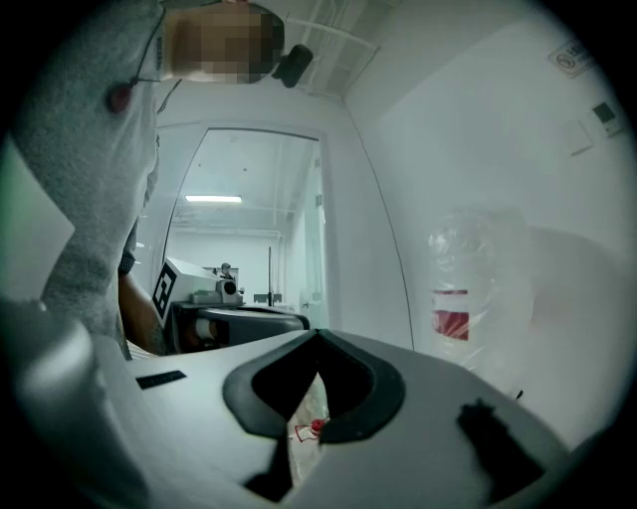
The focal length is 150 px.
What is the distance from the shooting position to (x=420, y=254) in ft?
1.81

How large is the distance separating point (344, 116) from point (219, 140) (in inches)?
93.28

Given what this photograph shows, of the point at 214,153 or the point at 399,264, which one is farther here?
the point at 214,153

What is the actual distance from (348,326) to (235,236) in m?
4.48

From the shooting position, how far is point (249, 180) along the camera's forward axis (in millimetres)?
2915

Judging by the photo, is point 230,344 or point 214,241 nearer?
point 230,344

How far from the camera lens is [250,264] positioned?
4130 millimetres

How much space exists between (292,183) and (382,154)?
2606 mm

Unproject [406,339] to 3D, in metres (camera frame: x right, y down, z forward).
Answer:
(0.387, 0.393, 0.562)

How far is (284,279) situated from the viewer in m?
4.28

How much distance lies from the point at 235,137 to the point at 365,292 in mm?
3137

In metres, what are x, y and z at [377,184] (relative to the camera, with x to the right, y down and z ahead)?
(0.342, -0.404, 0.817)

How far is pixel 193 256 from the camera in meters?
3.83

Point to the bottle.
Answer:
(468, 297)

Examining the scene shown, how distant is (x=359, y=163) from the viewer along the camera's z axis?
38.25 inches

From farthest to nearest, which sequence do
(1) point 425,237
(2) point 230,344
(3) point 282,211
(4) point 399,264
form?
(3) point 282,211 > (4) point 399,264 > (1) point 425,237 > (2) point 230,344

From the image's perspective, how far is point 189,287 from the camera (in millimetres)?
140

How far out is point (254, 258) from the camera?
418.5cm
